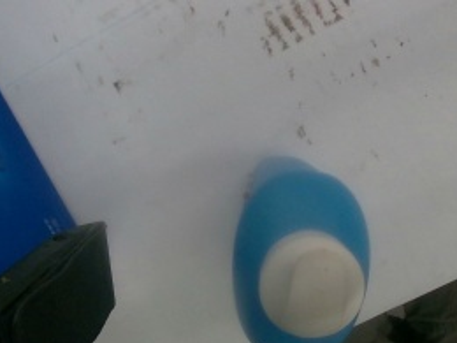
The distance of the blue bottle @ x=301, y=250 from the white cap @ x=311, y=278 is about 9 mm.
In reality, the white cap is 30 mm wide.
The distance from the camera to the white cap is 111 mm.
